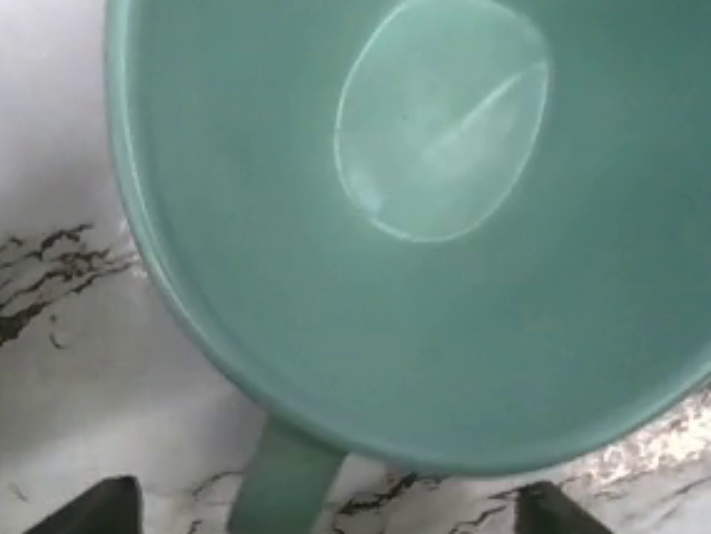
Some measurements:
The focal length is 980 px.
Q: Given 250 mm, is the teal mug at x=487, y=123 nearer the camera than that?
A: Yes
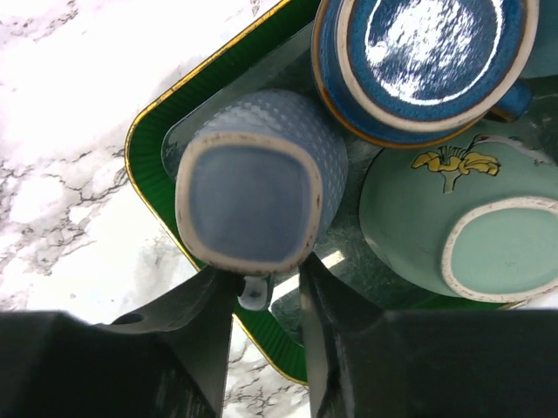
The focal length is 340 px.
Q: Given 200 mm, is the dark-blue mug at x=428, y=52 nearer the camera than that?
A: Yes
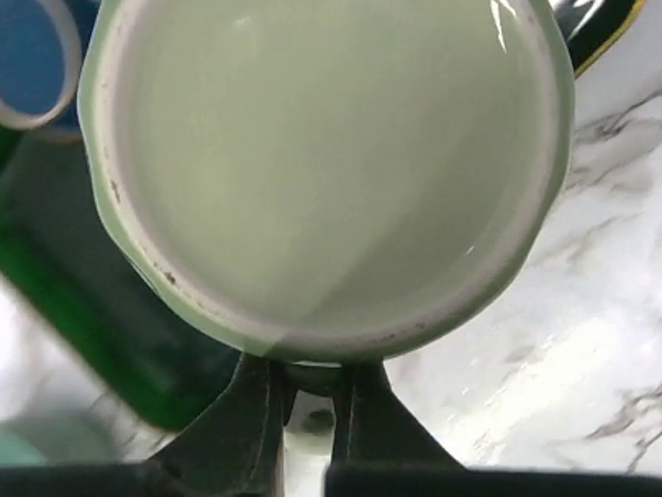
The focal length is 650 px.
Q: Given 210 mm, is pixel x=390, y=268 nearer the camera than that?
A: Yes
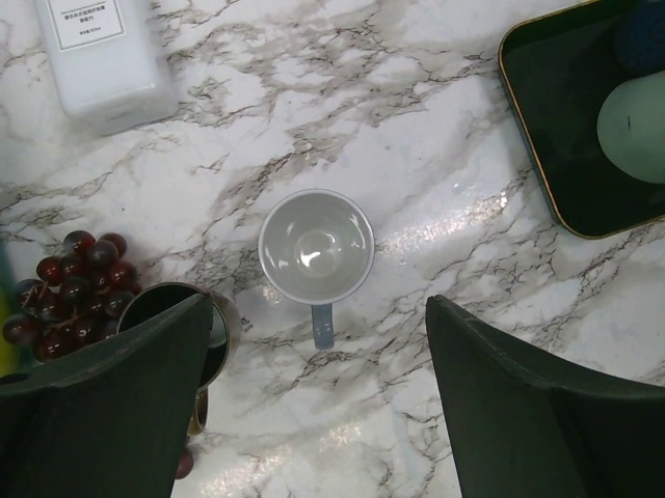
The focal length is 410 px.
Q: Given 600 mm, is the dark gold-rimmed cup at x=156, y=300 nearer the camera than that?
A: Yes
